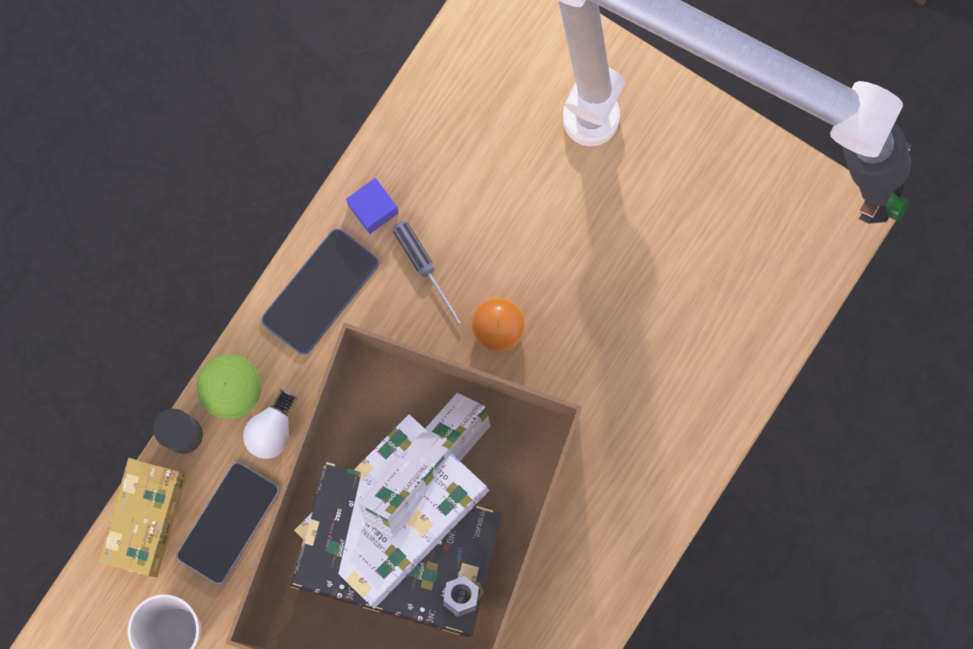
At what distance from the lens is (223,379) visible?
2631 millimetres

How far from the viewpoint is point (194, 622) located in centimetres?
266.1

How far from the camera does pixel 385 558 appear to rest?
8.449 ft

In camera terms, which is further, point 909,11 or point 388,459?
point 909,11

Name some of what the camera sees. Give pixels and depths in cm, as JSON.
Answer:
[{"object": "screwdriver", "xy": [418, 257], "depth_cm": 270.3}, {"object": "cup", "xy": [163, 625], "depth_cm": 266.0}]

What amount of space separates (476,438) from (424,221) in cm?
28.7

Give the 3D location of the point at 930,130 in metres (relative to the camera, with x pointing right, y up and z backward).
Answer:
(0.687, 0.301, -3.389)

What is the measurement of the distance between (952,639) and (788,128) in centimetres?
81.8

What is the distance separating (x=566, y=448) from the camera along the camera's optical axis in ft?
8.431

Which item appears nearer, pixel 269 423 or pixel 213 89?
pixel 269 423

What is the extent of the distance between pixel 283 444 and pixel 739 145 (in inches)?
26.70

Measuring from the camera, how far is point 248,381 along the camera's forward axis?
2.640 metres

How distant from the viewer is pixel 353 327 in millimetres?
2591

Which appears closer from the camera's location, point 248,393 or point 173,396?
point 248,393

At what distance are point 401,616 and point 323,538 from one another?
0.432 ft

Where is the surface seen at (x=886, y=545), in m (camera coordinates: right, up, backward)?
(0.604, -0.333, -3.303)

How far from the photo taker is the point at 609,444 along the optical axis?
2.690 meters

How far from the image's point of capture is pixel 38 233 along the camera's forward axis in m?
3.377
